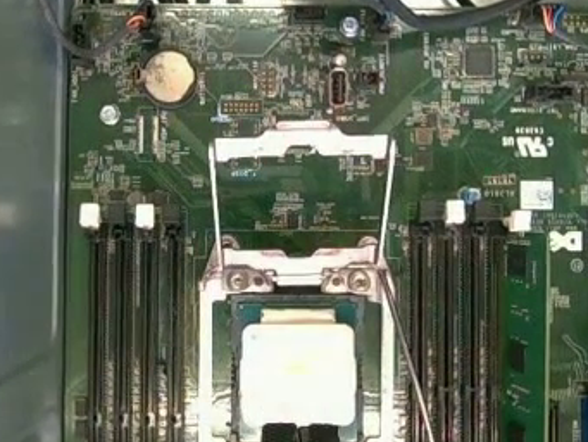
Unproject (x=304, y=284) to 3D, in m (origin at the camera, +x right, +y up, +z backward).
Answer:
(0.004, -0.024, -0.265)

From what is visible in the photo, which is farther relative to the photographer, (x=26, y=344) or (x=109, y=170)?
(x=109, y=170)

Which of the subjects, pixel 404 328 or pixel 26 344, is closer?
pixel 26 344

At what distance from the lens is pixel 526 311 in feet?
0.82

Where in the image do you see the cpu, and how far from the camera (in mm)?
(299, 372), 262 mm

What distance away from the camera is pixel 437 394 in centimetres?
27.1

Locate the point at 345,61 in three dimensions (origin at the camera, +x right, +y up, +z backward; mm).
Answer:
(20, 61, -259)

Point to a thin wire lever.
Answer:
(418, 391)

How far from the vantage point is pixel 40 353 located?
0.798 ft

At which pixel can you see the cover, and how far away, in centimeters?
(299, 142), 26.7 centimeters

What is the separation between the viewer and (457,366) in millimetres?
271

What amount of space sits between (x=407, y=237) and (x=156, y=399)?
0.381ft

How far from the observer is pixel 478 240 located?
0.27 m

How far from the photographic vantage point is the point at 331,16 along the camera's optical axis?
270 millimetres

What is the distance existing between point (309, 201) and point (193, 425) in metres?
0.10

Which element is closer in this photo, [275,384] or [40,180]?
[40,180]

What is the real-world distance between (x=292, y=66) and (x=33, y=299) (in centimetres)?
13.1

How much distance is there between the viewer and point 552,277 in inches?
10.84

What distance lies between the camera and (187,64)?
261mm

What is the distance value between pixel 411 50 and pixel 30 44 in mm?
144
